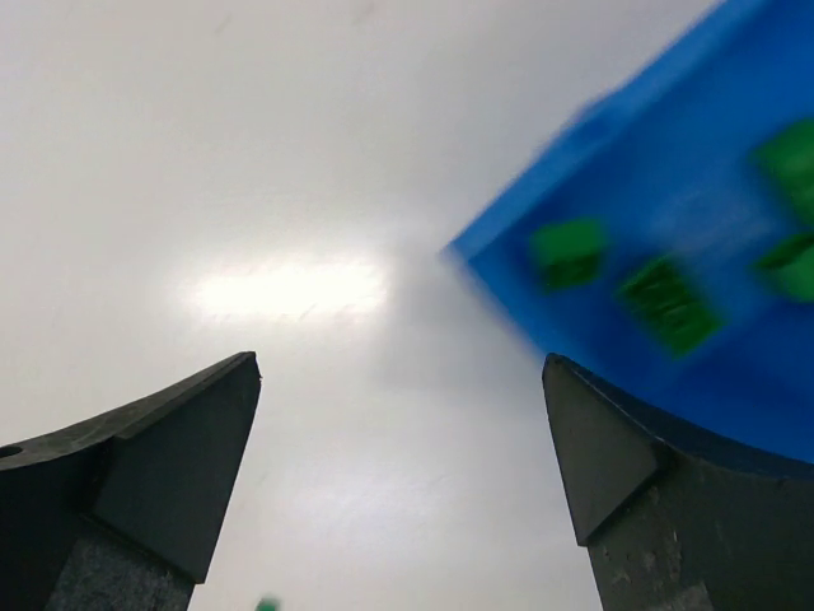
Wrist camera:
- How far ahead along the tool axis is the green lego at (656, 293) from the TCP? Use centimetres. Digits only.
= 8.9
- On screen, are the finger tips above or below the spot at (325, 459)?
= above
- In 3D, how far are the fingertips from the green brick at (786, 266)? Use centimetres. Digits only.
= 21.6
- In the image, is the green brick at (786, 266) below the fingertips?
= no
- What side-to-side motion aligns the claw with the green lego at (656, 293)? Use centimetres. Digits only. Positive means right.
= 12.9
